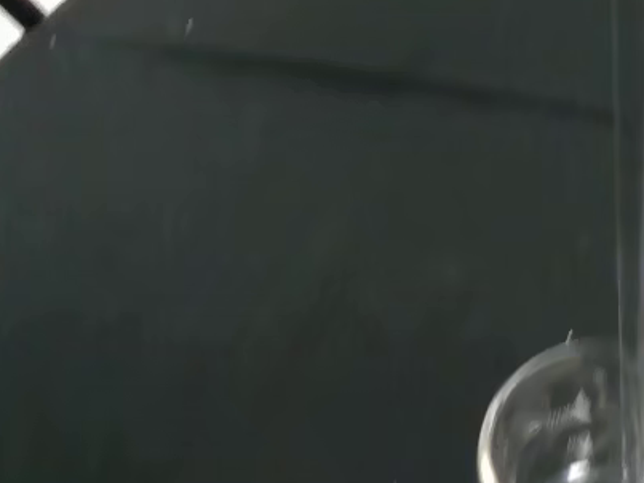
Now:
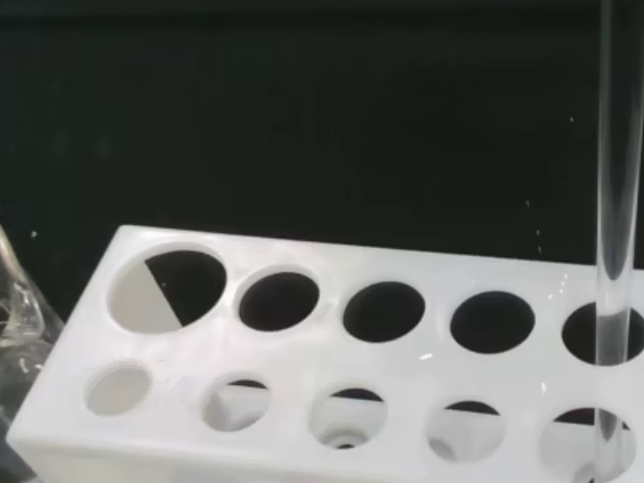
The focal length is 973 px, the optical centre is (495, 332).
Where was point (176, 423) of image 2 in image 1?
out of view
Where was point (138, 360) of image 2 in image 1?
out of view
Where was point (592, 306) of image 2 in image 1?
out of view
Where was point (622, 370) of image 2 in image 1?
out of view
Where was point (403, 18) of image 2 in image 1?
out of view
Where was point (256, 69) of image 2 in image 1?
out of view
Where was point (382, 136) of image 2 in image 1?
out of view
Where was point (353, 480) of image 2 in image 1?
out of view
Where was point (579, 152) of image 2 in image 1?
out of view
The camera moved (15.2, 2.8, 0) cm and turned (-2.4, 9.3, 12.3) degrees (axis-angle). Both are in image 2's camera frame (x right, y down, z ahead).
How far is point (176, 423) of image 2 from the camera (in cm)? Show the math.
Same point in image 1: out of view, so can't triangulate
Depth by eye: about 23.5 cm
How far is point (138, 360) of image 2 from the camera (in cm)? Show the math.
Same point in image 1: out of view, so can't triangulate
Depth by eye: about 24.7 cm
